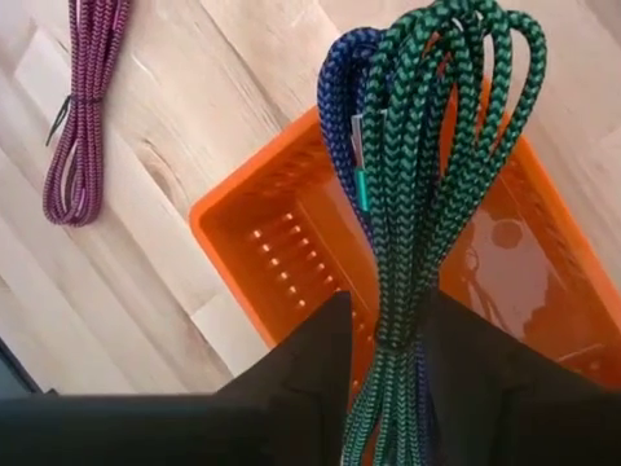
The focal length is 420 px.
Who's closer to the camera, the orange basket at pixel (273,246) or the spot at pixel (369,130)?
The spot at pixel (369,130) is closer to the camera.
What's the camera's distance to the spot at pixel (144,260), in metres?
That's 0.283 metres.
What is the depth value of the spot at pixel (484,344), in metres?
Maybe 0.071 metres.
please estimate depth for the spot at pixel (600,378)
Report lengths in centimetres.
It's roughly 16.2 centimetres from the lens.
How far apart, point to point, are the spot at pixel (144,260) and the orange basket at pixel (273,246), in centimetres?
Looks like 13.7 centimetres.
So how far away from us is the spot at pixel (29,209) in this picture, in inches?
Approximately 12.4 inches.
